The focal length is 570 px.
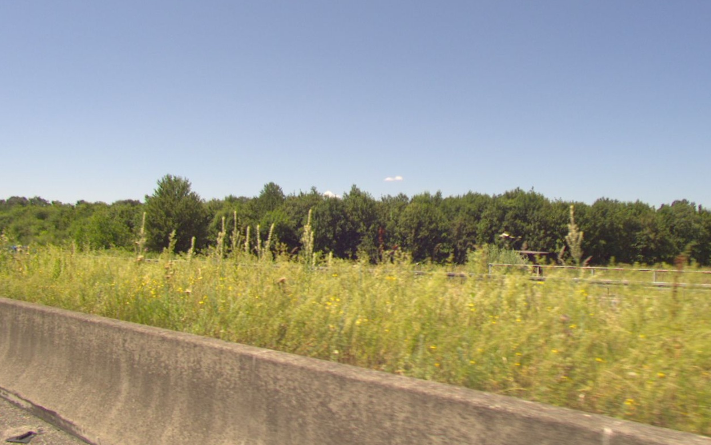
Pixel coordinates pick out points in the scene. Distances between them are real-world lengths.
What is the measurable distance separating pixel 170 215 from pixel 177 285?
73.9 metres

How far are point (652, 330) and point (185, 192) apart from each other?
78880 mm

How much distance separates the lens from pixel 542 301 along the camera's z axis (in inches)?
156

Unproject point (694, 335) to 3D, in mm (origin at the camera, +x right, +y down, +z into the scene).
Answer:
(1662, 541, 2777)

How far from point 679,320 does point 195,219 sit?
248 ft

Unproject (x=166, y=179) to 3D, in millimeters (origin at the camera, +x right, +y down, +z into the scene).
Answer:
(-26077, -5812, 78789)

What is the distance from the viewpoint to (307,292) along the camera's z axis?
656 centimetres

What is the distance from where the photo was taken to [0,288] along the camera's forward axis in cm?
726

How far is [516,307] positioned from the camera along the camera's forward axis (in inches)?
166

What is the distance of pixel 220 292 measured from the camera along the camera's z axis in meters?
7.65

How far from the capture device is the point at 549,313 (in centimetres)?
346

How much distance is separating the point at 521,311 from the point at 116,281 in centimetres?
533

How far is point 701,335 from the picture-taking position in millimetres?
2748

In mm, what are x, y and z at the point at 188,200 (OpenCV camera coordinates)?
(-22166, -2759, 75554)

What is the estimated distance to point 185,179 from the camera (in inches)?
3087

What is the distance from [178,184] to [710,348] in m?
81.3

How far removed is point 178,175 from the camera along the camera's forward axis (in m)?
78.8
